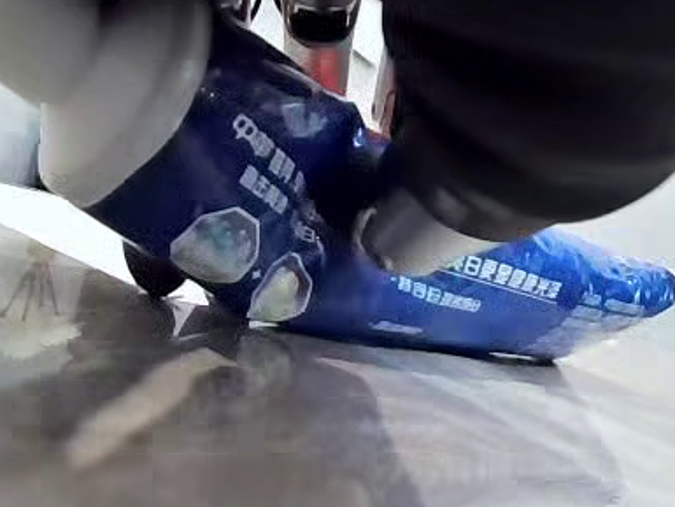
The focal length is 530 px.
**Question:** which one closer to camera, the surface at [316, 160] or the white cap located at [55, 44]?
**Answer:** the white cap located at [55, 44]

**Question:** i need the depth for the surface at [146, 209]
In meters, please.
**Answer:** ~0.080 meters

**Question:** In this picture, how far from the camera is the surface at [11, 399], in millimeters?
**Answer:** ~57 millimeters

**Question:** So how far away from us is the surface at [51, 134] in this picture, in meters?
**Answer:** ~0.083 meters

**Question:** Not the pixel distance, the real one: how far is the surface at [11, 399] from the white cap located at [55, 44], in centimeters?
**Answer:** ~4.4 centimeters

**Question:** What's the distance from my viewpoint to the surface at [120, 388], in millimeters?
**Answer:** ~66 millimeters

